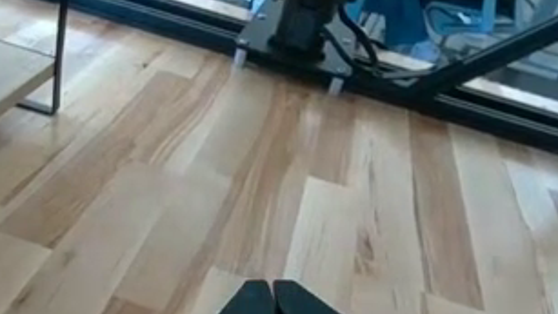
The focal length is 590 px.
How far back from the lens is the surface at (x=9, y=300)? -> 28.4 centimeters
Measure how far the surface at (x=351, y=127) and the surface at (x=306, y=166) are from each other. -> 10.6 centimeters
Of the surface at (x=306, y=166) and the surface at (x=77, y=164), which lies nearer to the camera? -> the surface at (x=77, y=164)
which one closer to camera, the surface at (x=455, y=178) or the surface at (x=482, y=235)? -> the surface at (x=482, y=235)
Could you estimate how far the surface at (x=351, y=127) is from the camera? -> 58.0 centimeters
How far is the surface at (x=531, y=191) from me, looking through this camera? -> 56.4 centimeters
